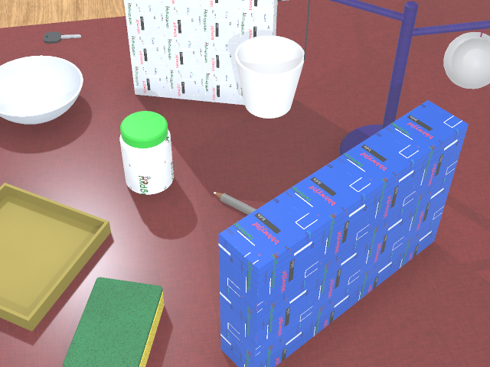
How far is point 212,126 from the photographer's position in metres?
1.03

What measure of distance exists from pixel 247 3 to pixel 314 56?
9.28 inches

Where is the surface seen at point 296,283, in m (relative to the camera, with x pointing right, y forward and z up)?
(0.048, 0.682, -0.093)

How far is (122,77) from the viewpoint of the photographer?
3.652ft

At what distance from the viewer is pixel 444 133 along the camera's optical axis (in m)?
0.74

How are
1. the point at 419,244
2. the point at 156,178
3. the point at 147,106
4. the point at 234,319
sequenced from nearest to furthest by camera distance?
the point at 234,319, the point at 419,244, the point at 156,178, the point at 147,106

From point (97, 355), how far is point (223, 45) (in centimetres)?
46.5

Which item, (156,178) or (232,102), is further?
(232,102)

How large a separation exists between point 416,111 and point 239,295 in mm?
275

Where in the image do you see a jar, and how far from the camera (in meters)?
[146, 152], 0.879 meters

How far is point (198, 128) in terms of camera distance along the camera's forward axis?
1.03m

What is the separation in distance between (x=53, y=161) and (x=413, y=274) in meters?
0.49

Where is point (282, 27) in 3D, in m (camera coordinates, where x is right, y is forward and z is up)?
(0.063, 1.216, 0.259)

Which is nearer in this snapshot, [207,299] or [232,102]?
[207,299]

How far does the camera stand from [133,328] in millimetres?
753

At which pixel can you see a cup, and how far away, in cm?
(269, 87), 88.4 cm

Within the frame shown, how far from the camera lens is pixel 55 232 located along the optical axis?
88.5cm

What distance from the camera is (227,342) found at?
75.0 centimetres

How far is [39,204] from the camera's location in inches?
35.90
